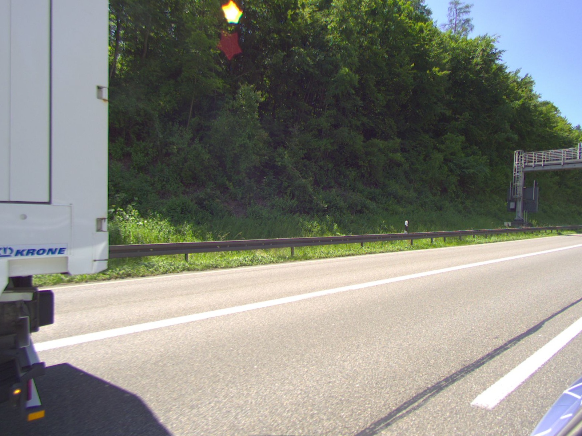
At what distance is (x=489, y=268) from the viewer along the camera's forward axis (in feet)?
35.4

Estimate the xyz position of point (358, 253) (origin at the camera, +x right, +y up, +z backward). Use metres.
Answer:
(2.69, -1.34, -14.29)

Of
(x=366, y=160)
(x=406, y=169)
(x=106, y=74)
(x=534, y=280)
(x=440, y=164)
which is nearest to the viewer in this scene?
(x=106, y=74)

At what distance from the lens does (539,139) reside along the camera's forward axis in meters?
64.0

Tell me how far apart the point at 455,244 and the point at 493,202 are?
2324 cm

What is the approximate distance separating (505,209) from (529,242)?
1660 cm

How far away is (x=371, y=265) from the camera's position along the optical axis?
1110cm

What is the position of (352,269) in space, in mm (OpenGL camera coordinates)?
(1752, -1391, -10296)

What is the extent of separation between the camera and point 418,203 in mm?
27321

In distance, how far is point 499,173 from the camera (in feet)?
141

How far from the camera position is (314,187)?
24261mm

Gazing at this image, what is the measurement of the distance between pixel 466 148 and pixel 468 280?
3835 cm

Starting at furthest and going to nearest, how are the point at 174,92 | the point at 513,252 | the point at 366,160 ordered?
the point at 366,160 > the point at 513,252 > the point at 174,92

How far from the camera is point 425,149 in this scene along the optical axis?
126 feet

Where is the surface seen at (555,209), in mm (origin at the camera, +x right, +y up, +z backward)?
(36457, 1112, -50191)

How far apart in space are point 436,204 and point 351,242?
18864 millimetres

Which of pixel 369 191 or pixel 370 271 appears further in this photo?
pixel 369 191

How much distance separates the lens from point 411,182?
3601 cm

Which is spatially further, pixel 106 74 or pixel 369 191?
pixel 369 191

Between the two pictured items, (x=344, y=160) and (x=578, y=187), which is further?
(x=578, y=187)

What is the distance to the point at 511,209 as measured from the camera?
36754 millimetres

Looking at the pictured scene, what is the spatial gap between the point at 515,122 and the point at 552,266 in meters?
50.1

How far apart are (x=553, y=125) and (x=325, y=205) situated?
61.5m
